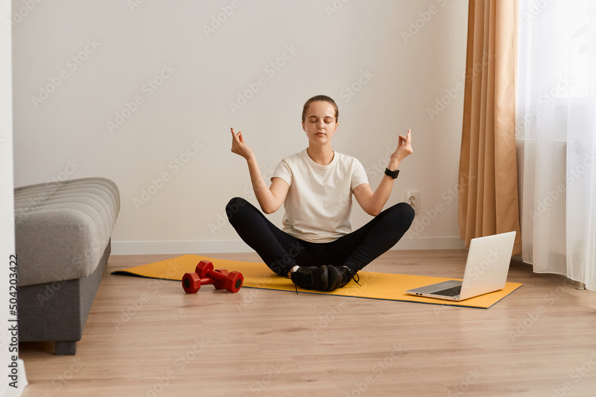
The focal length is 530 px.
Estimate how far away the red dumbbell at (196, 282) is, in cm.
211.9
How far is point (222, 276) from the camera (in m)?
2.174
